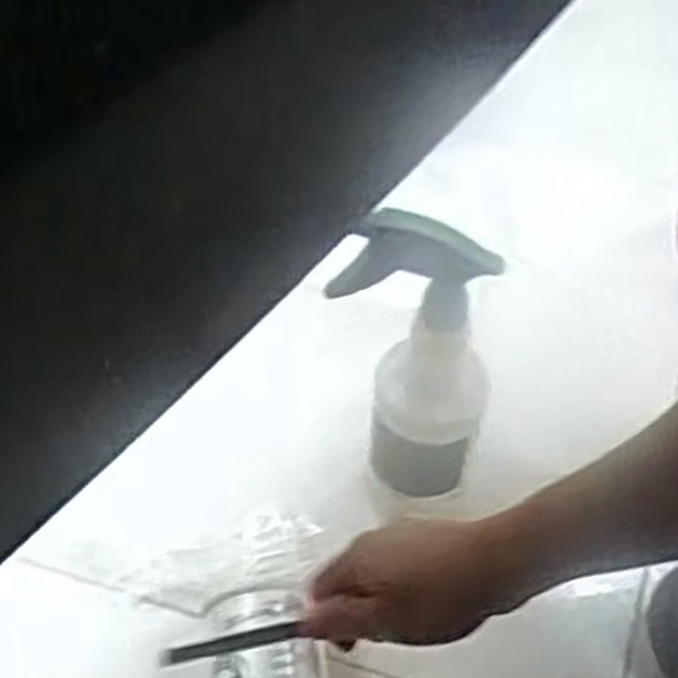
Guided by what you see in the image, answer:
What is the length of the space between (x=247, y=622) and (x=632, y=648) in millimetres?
295

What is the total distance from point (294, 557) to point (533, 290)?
350mm

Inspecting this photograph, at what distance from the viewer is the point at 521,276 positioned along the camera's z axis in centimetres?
100.2

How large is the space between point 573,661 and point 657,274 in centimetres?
40.1

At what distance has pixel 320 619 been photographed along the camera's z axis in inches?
21.81

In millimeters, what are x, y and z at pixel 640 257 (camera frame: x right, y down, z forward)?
(288, -76, 1019)

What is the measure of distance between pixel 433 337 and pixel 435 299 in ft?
0.093

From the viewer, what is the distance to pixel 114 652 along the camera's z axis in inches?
30.28

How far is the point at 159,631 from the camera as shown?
30.91 inches

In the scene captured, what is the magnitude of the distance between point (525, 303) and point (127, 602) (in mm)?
452

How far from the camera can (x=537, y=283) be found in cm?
99.8

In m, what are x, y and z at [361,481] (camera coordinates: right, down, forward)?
(0.019, 0.116, 0.861)

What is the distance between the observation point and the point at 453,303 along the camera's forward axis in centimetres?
72.3

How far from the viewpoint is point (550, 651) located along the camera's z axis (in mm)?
785

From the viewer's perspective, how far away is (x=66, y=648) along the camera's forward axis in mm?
758

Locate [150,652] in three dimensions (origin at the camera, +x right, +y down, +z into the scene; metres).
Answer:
(-0.140, 0.233, 0.777)

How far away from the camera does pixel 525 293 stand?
0.994 metres

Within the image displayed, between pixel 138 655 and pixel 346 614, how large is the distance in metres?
0.289
